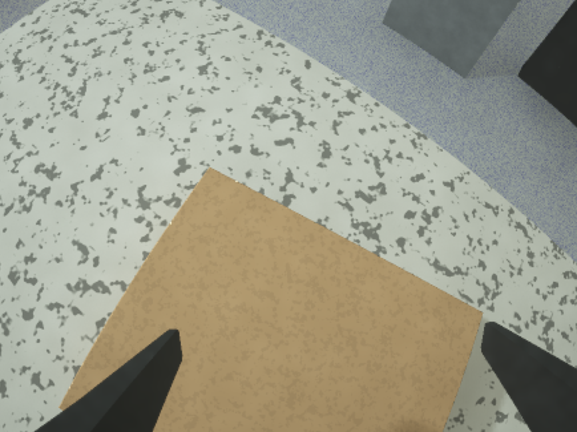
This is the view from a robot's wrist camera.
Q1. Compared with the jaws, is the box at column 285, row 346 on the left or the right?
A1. left

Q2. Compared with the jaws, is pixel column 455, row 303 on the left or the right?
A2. right

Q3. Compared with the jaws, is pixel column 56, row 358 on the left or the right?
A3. left

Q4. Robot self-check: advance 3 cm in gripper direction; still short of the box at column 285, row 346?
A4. yes

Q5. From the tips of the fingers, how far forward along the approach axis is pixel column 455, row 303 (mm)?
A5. approximately 89 mm

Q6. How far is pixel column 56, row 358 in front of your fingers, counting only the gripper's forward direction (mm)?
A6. approximately 57 mm

